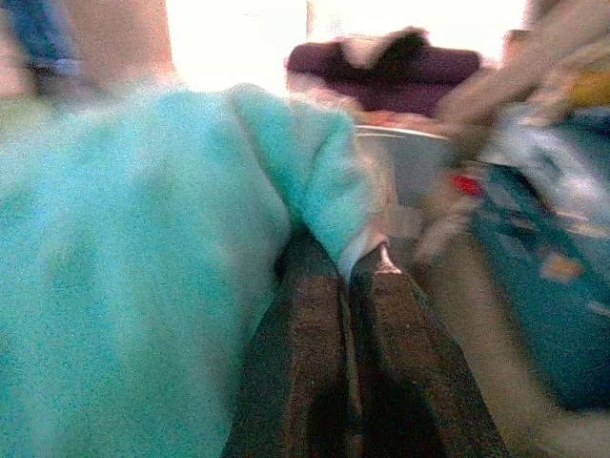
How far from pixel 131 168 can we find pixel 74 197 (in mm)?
12

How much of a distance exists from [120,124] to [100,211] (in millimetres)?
23

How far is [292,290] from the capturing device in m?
0.072

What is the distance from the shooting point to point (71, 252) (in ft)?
0.228

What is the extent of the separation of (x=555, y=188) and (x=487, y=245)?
27.6 centimetres

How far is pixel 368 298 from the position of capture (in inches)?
2.76

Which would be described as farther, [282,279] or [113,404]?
[282,279]

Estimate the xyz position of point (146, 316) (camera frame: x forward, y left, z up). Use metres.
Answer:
(0.066, 0.027, -0.015)

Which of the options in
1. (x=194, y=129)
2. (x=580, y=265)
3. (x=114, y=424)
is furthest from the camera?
(x=580, y=265)

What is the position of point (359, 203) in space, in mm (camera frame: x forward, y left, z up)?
(86, -12, 5)

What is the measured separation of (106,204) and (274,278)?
0.036 metres

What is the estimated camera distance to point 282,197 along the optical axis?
9.0cm

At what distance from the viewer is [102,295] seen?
2.64 inches

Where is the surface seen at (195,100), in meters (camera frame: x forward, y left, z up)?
(0.089, 0.025, 0.029)

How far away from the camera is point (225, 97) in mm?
90

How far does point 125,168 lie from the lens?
77 millimetres

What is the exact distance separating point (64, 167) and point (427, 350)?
77 millimetres

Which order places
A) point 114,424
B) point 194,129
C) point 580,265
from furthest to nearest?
point 580,265, point 194,129, point 114,424

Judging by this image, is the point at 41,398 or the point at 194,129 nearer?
the point at 41,398

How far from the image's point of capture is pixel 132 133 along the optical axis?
0.272ft

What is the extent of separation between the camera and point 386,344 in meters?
0.061
